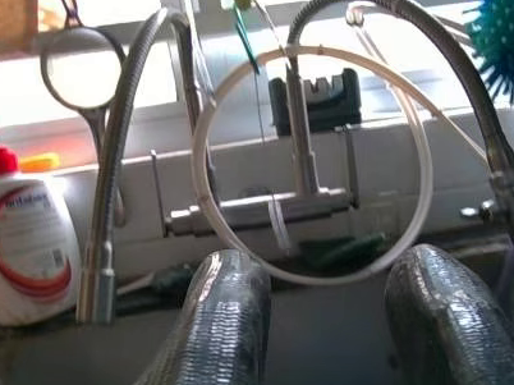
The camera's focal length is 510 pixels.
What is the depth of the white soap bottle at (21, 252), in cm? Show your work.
Real size ≈ 16.0 cm
Endpoints: (0, 146), (35, 321)
Size in the image = √((35 - 0)² + (321 - 146)²) = 178 px
Depth = focal length · real size / size in the image = 510 · 16.0 / 178 = 45.8 cm
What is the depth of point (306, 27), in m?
0.464
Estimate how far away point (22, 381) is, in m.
0.460
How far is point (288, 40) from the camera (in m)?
0.464
